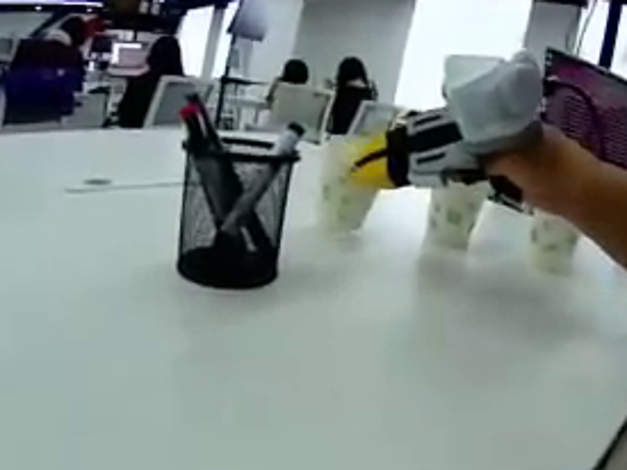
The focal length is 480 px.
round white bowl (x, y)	not in this picture
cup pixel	(345, 190)
